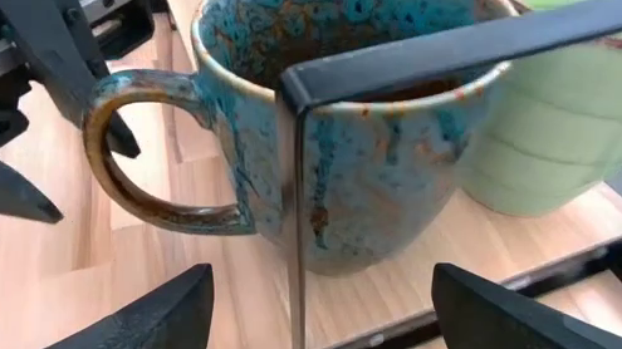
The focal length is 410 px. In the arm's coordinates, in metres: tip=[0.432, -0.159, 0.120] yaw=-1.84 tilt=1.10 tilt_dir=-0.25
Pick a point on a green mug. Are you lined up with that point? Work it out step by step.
Green mug: pixel (592, 94)
Where the gripper would land if lowered vertically: (329, 277)
Gap right in the image ≈ 0.091 m
Gap up in the image ≈ 0.060 m
Image right, in the arm's axes = (cos(yaw), sin(yaw)) = (cos(-1.84), sin(-1.84)) = (-0.266, -0.964)
Image up, in the arm's axes = (-sin(yaw), cos(yaw)) = (0.964, -0.266)
Move = gap right × image right + gap up × image up = 0.091 × (-0.266, -0.964) + 0.060 × (0.964, -0.266) = (0.034, -0.104) m
Target = tip + move = (0.432, -0.159) + (0.034, -0.104) = (0.466, -0.263) m
Distance to move = √(0.034² + (-0.104)²) = 0.109 m
Lined up (within 0.02 m)? 0.109 ≥ 0.02, so no
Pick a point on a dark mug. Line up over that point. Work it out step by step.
Dark mug: pixel (246, 13)
Where the gripper would land if lowered vertically: (329, 277)
Gap right in the image ≈ -0.026 m
Gap up in the image ≈ 0.092 m
Image right, in the arm's axes = (cos(yaw), sin(yaw)) = (cos(-1.84), sin(-1.84)) = (-0.266, -0.964)
Image up, in the arm's axes = (-sin(yaw), cos(yaw)) = (0.964, -0.266)
Move = gap right × image right + gap up × image up = -0.026 × (-0.266, -0.964) + 0.092 × (0.964, -0.266) = (0.096, 0.001) m
Target = tip + move = (0.432, -0.159) + (0.096, 0.001) = (0.528, -0.158) m
Distance to move = √(0.096² + 0.001²) = 0.096 m
Lined up to begin with (within 0.02 m)? 0.096 ≥ 0.02, so no
